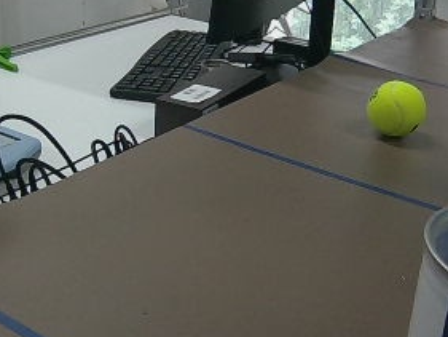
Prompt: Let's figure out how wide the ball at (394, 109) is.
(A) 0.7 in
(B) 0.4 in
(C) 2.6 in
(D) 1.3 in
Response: C

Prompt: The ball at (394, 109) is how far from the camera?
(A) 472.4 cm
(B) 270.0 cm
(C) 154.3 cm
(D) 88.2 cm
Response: D

